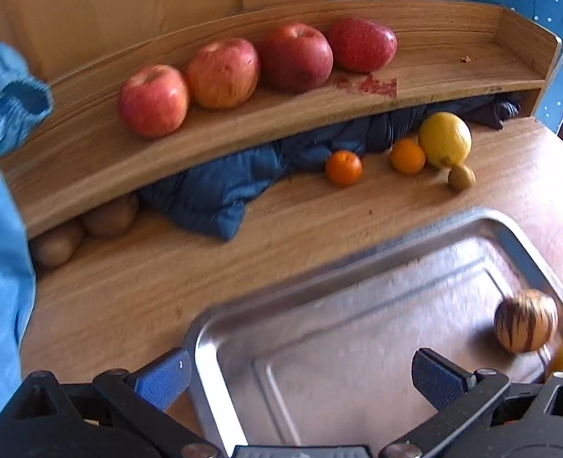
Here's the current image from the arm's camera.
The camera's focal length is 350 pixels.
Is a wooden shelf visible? Yes
